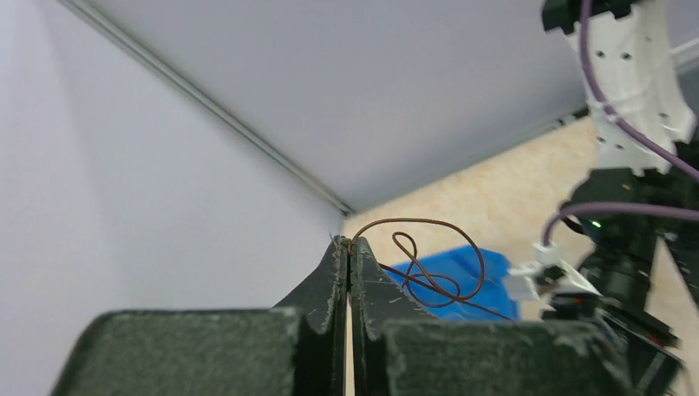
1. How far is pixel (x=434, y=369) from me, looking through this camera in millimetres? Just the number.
31
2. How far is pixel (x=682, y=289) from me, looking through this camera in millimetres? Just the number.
498
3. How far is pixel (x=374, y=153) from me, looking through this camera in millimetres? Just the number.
1001
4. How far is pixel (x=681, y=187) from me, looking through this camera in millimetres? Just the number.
385
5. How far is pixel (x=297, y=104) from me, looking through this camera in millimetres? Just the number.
907
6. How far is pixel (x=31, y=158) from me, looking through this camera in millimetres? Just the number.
614
